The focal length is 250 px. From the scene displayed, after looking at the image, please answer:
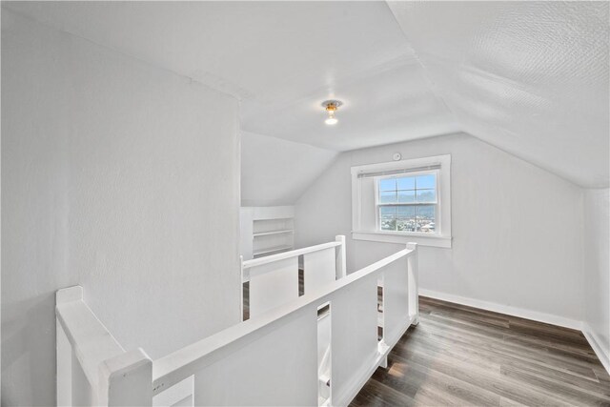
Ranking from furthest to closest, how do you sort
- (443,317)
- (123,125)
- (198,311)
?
(443,317) → (198,311) → (123,125)

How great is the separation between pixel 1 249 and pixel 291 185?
11.2ft

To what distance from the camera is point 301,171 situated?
4.02m

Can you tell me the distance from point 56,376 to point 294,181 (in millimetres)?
3407

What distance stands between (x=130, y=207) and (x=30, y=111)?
21.7 inches

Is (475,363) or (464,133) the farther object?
(464,133)

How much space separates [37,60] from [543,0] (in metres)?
1.74

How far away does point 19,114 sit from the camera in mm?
1047

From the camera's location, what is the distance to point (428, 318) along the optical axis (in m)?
2.66

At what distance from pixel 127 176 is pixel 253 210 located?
9.31ft

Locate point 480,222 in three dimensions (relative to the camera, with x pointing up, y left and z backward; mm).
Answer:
(-220, -2030, -2932)

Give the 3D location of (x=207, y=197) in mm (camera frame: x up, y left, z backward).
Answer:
(39, 662, -1720)

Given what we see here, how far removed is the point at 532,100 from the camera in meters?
1.00

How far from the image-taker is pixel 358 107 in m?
2.19

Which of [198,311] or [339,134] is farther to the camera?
[339,134]

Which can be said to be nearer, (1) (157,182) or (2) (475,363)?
(1) (157,182)

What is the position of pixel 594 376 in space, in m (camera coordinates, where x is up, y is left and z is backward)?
(-1.20, -2.01, -1.76)

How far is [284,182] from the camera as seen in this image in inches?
159

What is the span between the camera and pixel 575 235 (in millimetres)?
2416

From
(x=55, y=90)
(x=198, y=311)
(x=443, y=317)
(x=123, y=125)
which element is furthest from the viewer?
(x=443, y=317)

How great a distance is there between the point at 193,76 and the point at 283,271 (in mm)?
1745

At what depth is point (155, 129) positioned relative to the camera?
1.47 m

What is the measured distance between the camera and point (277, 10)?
41.3 inches
